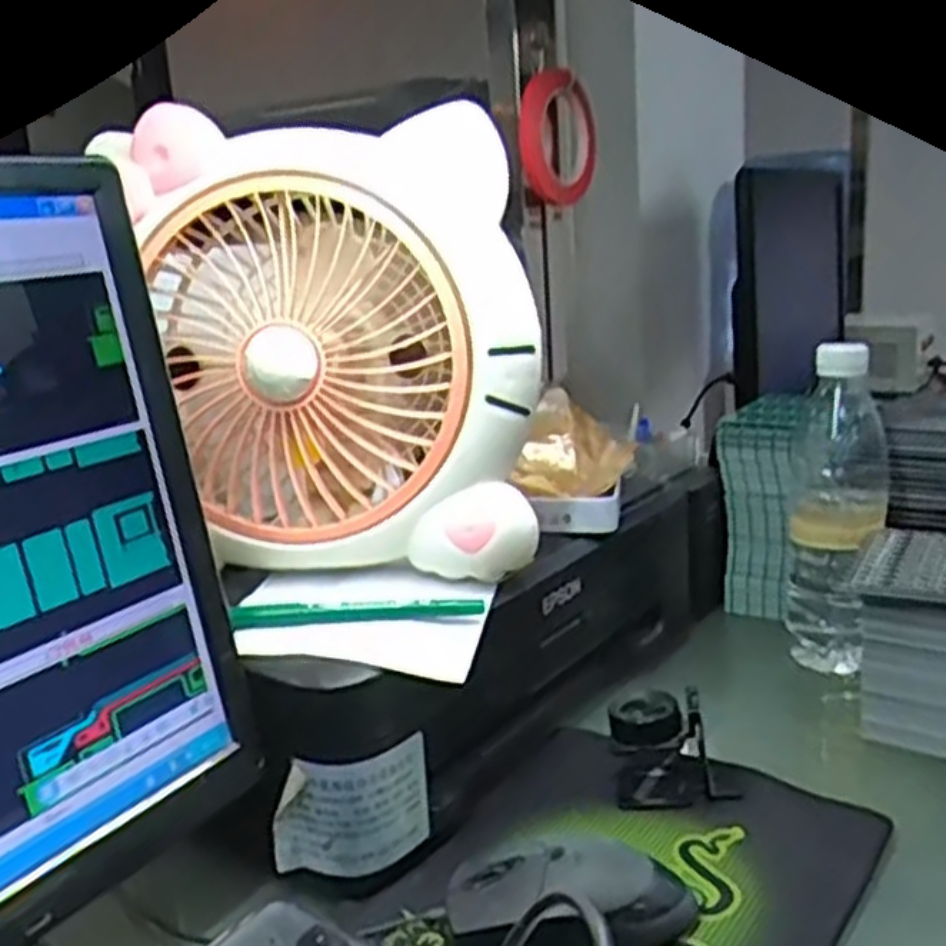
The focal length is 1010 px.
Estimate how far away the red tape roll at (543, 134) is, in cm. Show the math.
Edges: (557, 66), (557, 208)
Actual size ~ 12.5 cm
Size in the image = 208 - 66 = 142 px
Distance from the camera = focal length * actual size / size in the image = 1010 * 12.5 / 142 = 88.9 cm
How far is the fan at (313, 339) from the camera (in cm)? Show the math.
Edges: (451, 100), (451, 579)
Actual size ~ 27.0 cm
Size in the image = 579 - 100 = 479 px
Distance from the camera = focal length * actual size / size in the image = 1010 * 27.0 / 479 = 56.9 cm
